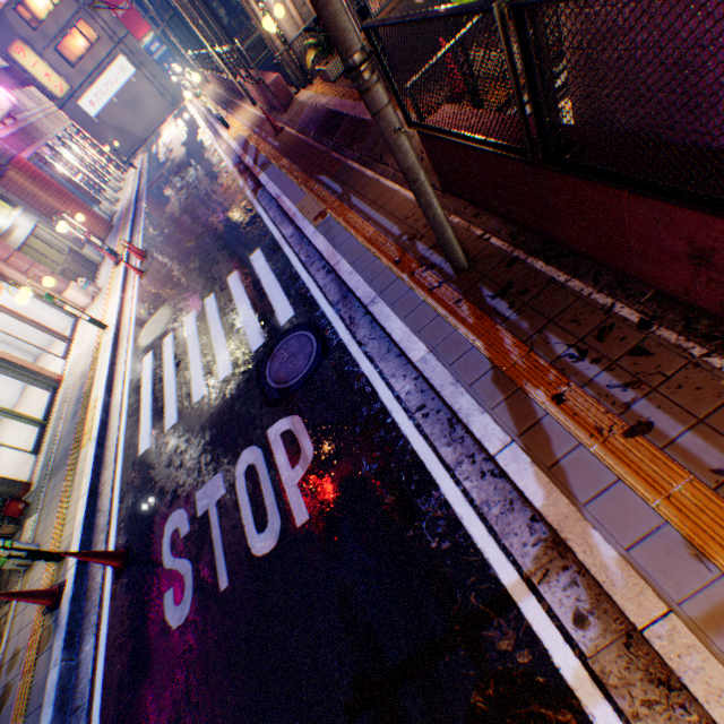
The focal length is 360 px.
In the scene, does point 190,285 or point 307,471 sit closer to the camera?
point 307,471

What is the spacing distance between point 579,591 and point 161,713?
4.54 m

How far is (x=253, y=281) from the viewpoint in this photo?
7934mm

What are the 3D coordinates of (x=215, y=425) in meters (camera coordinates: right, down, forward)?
(-2.44, 1.06, 6.03)

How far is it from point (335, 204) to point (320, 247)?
117 cm

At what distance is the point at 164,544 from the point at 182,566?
0.62 m

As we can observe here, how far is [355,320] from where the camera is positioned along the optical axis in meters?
5.40

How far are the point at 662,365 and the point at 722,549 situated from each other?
1.29 m

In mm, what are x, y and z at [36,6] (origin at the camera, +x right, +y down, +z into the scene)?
(-27037, -29577, 30094)

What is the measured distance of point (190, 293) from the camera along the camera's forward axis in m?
9.61

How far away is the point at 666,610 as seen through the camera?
2193 mm

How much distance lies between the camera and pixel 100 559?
529 cm

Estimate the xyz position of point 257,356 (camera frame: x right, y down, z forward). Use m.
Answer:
(-1.84, -0.09, 6.38)

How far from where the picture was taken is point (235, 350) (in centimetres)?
689

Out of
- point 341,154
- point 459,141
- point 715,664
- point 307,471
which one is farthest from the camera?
point 341,154

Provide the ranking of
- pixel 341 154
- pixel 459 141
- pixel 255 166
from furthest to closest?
pixel 255 166, pixel 341 154, pixel 459 141

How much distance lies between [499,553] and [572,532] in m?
0.64

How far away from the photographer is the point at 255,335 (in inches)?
267

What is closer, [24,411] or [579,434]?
[579,434]

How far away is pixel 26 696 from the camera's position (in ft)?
16.2

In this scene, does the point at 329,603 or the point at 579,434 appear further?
the point at 329,603

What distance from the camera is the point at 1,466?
10.3m

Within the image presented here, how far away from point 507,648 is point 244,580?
2904 millimetres
